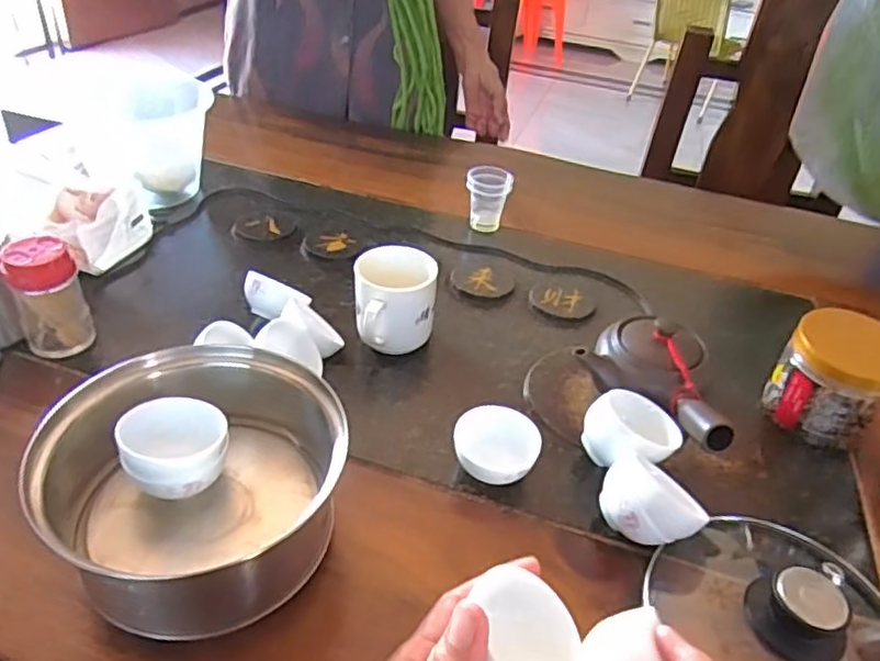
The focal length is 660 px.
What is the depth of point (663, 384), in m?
0.506
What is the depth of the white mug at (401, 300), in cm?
59.3
